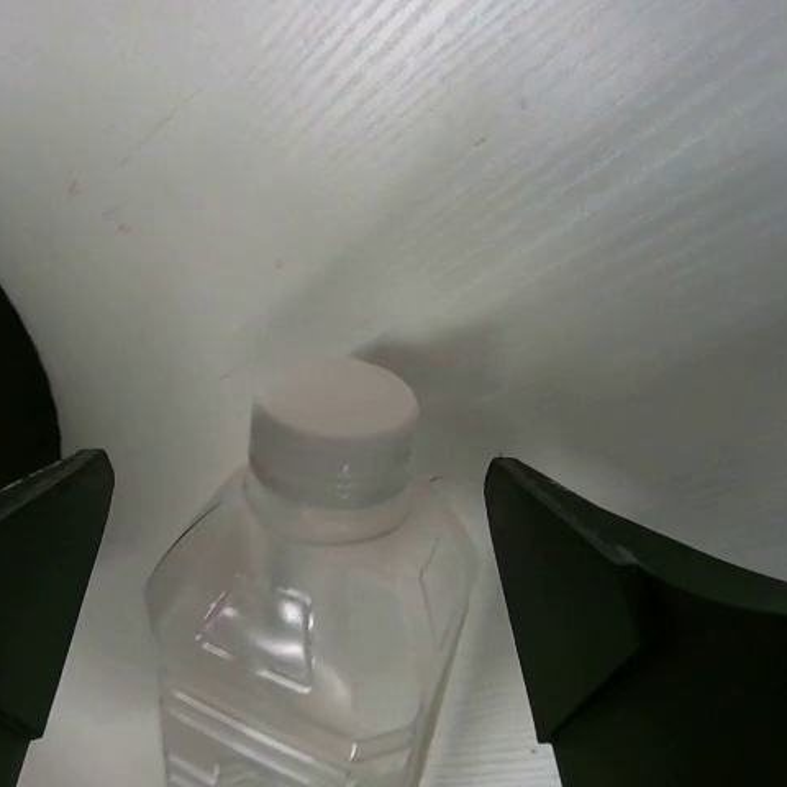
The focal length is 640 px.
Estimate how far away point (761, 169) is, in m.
0.129
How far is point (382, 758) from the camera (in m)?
0.171
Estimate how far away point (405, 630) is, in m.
0.171
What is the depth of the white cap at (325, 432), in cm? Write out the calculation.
Physical span ≈ 4.2 cm
Endpoints: (251, 424), (412, 442)
Span in the image = √((412 - 251)² + (442 - 424)²) = 162 px
Depth = focal length × physical span / span in the image = 640 × 4.2 / 162 = 16.6 cm
